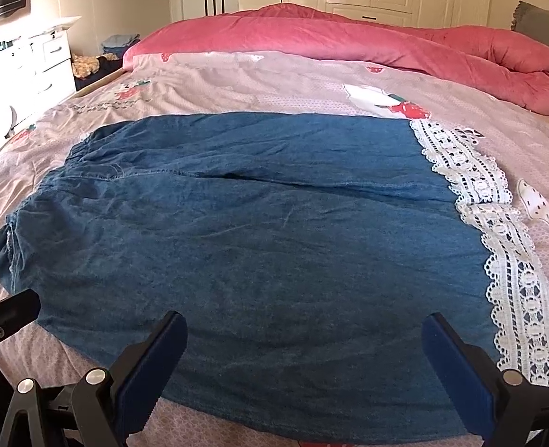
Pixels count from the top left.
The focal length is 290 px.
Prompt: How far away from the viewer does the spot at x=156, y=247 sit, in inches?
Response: About 7.9 in.

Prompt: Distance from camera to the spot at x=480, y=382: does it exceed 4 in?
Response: No.

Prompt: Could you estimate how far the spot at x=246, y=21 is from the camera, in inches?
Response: About 29.5 in.

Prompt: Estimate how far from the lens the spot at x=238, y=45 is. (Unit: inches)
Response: About 27.7 in.

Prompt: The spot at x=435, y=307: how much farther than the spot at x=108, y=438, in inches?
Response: About 4.3 in.

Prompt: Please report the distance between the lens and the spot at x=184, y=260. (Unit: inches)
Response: About 7.5 in.

